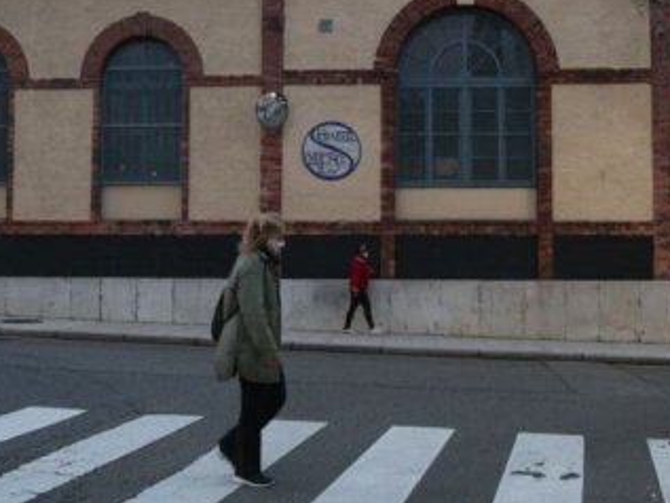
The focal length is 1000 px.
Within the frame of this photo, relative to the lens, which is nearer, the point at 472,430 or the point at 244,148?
the point at 472,430

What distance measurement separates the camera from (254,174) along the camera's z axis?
57.9ft

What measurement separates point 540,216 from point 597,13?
3.68 m

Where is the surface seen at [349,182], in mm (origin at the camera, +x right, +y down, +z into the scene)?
(258, -1201, 17480)

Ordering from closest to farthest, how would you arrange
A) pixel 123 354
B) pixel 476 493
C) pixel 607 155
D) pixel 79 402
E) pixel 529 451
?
pixel 476 493
pixel 529 451
pixel 79 402
pixel 123 354
pixel 607 155

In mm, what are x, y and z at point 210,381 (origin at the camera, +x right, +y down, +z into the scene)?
(-1375, 1430, 11169)

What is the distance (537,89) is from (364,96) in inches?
119

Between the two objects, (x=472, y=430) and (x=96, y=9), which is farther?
(x=96, y=9)

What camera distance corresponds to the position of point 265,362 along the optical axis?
21.6 feet

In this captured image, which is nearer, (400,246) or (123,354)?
(123,354)

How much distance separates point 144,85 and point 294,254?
4212 millimetres

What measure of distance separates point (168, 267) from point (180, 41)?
407cm

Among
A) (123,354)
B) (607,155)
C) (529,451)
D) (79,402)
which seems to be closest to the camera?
(529,451)

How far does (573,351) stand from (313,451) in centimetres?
826

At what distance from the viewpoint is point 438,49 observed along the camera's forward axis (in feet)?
58.6

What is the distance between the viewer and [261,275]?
662 centimetres

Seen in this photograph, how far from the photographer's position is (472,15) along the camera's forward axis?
17864 mm

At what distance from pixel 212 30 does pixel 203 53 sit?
0.45m

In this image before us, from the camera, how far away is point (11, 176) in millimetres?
18248

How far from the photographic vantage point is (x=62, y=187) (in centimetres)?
1814

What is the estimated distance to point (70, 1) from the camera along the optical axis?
18.3m

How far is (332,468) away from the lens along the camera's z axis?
7189 millimetres

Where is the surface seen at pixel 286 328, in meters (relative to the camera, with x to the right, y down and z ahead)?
(-0.83, 1.32, 17.33)
